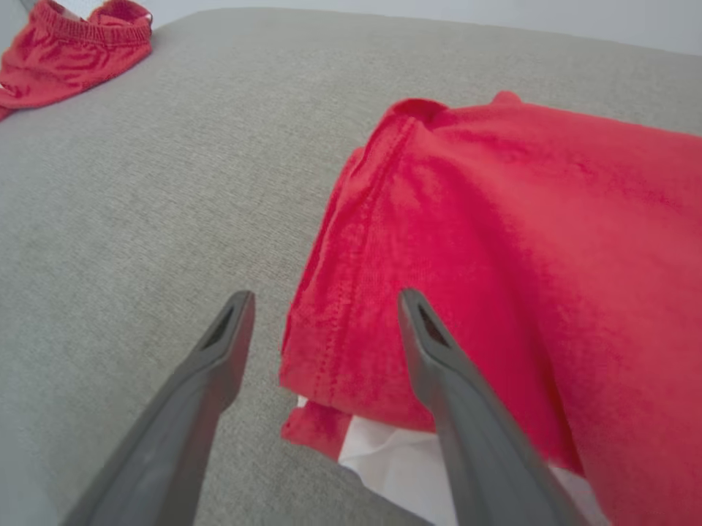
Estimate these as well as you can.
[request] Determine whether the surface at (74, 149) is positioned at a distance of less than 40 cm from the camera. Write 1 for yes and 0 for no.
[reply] 1
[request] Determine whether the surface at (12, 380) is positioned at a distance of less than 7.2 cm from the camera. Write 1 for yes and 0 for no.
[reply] 0
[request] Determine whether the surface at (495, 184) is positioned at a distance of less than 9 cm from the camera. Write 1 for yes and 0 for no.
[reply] 0
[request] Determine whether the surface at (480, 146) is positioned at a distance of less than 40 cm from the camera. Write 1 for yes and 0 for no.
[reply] 1
